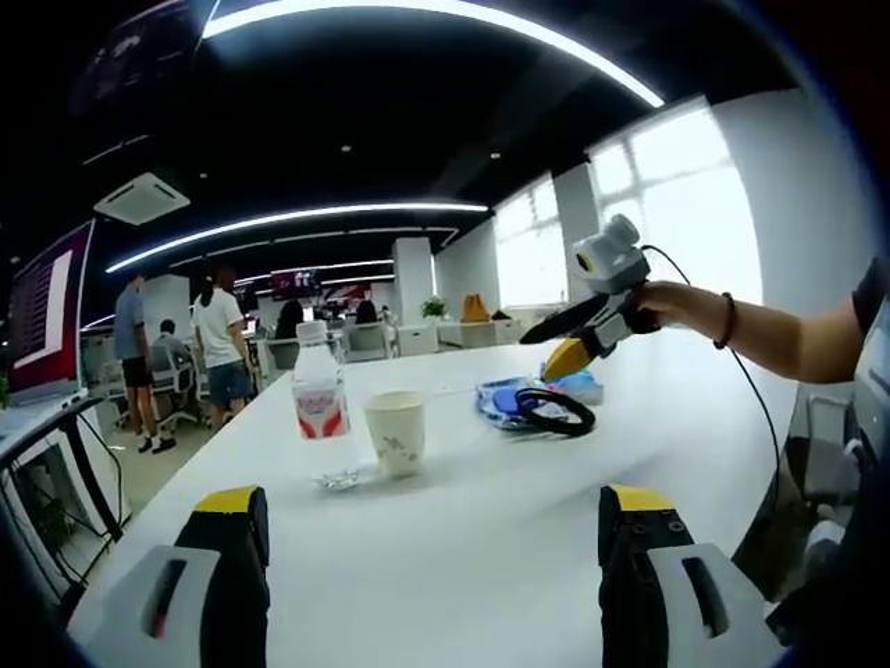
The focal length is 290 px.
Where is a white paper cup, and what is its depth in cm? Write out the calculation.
Pixel: (394, 414)
Opposite edges: (371, 434), (423, 434)
Size in pixels = 423 - 371 = 52 px
Physical size ≈ 5.6 cm
Depth = focal length * physical size / size in pixels = 290 * 5.6 / 52 = 31.2 cm
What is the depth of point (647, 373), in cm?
61.0
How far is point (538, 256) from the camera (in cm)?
371.4
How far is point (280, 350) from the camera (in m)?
2.415
